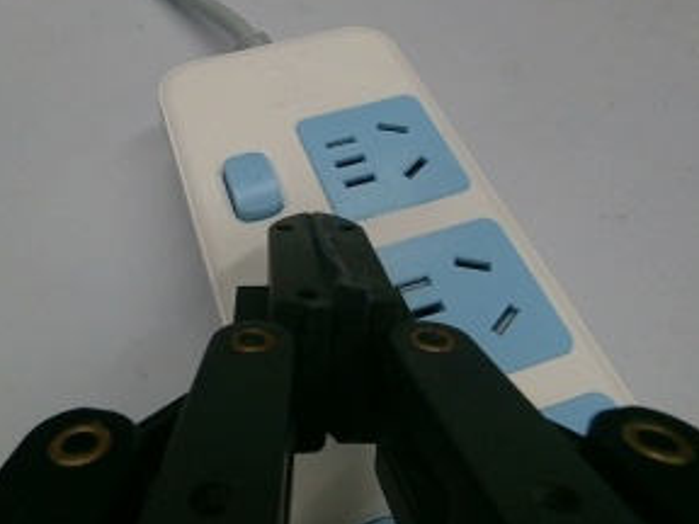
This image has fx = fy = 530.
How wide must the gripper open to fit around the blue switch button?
about 1.2 centimeters
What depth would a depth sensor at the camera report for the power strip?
about 12.8 centimeters
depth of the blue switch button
about 12.5 centimeters
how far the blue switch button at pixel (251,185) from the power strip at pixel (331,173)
about 2.0 centimeters
